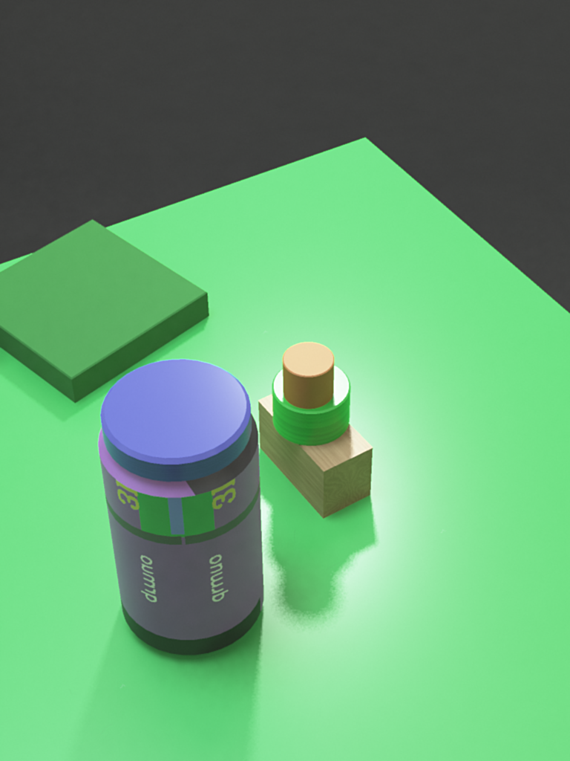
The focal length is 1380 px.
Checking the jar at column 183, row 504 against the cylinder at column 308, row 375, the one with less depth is the jar.
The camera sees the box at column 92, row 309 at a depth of 86.1 cm.
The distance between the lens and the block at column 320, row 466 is 73.7 cm.
